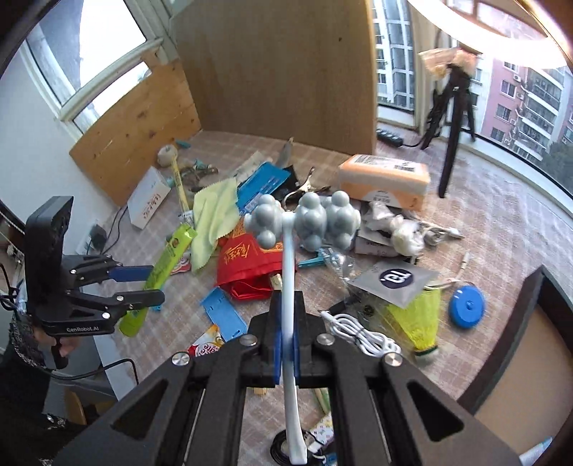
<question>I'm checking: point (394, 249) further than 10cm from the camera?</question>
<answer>yes</answer>
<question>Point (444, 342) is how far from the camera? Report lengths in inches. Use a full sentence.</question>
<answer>In camera coordinates, point (444, 342) has a depth of 7.0in.</answer>
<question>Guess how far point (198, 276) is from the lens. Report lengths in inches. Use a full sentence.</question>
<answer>Point (198, 276) appears at a camera distance of 12.6in.</answer>
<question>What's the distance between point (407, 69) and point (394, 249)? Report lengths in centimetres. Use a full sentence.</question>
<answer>The distance separating point (407, 69) and point (394, 249) is roughly 36.2cm.</answer>
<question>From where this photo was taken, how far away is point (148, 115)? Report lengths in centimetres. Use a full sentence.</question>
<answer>Point (148, 115) lies at roughly 48.4cm from the camera.</answer>
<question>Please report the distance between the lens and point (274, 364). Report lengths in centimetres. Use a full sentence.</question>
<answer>Point (274, 364) has a depth from the camera of 6.9cm.</answer>
